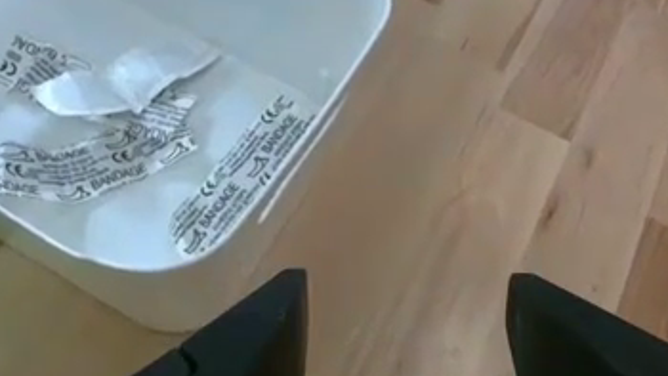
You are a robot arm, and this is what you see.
Please tell me the depth of point (128, 142) as seen from the camera. [m] Format: JSON Answer: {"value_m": 0.259}
Please tell me the depth of point (153, 176) as seen from the camera. [m] Format: JSON Answer: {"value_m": 0.255}
Please tell me the depth of point (563, 113) as seen from the camera. [m] Format: JSON Answer: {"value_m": 0.300}
Please tell me the depth of point (334, 33) as seen from the camera. [m] Format: JSON Answer: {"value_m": 0.244}
Please tell me the depth of point (67, 27) as seen from the camera. [m] Format: JSON Answer: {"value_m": 0.287}
Please tell me the depth of point (178, 359) as seen from the camera. [m] Format: JSON Answer: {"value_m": 0.073}
Quick one: depth of point (88, 355) (m)? Format: JSON Answer: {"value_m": 0.220}
How far is point (88, 355) away from point (67, 27) (m)? Format: JSON Answer: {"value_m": 0.153}
